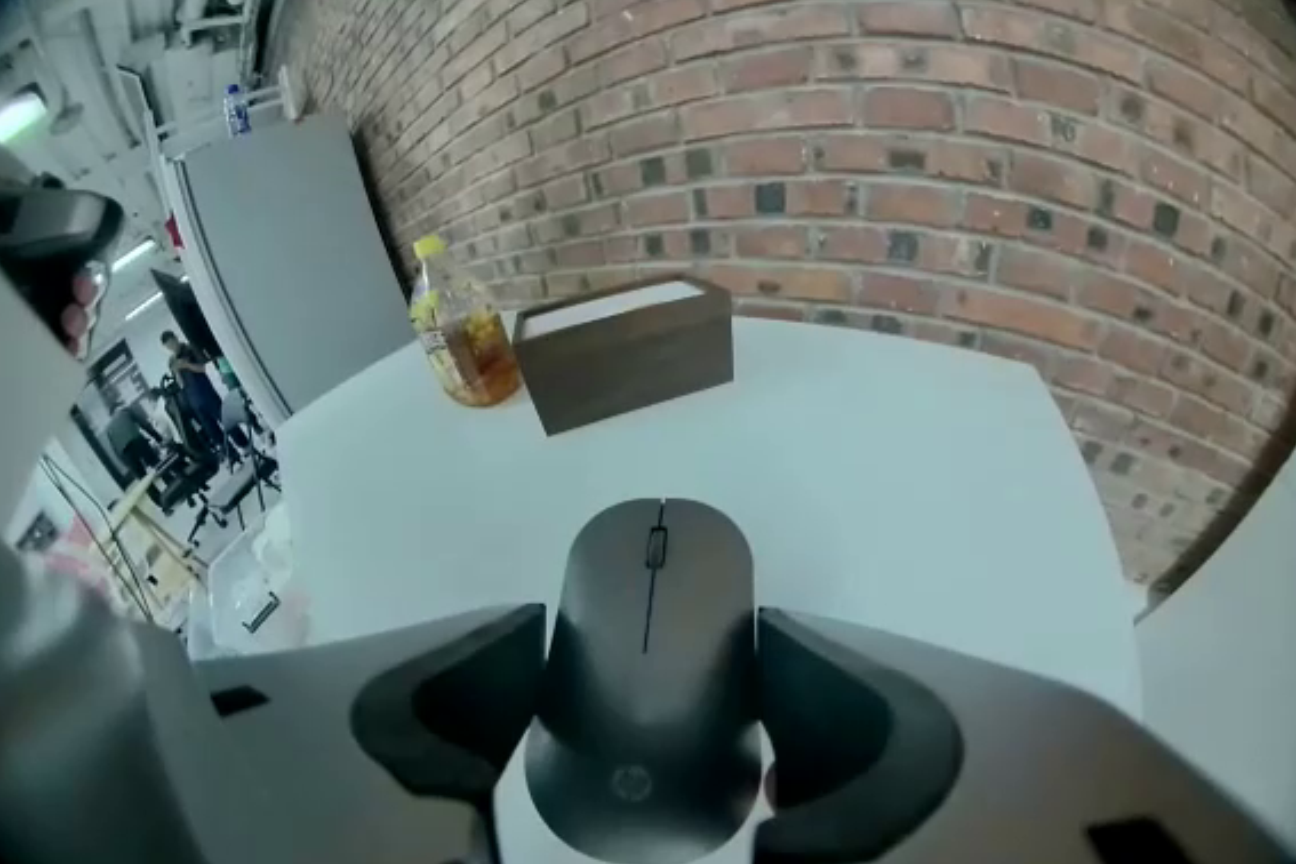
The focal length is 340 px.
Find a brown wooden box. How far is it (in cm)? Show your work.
Position in the image: (595, 371)
Opposite edges: (524, 376), (730, 314)
Apparent size = sqrt((730 - 524)^2 + (376 - 314)^2) = 215 px
True size ≈ 19.6 cm
Depth = focal length * true size / apparent size = 340 * 19.6 / 215 = 31.0 cm
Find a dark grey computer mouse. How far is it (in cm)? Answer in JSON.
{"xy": [645, 737], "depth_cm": 6.6}
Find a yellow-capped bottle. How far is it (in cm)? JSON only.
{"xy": [458, 323], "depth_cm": 32.8}
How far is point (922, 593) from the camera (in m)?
0.158
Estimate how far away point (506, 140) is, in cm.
51.9
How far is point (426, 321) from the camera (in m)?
0.325
